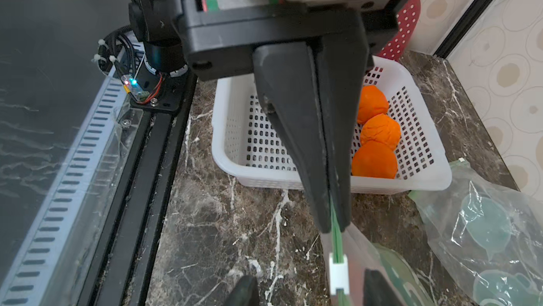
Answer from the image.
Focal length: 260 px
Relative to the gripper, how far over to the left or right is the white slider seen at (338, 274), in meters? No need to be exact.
right 0.01 m
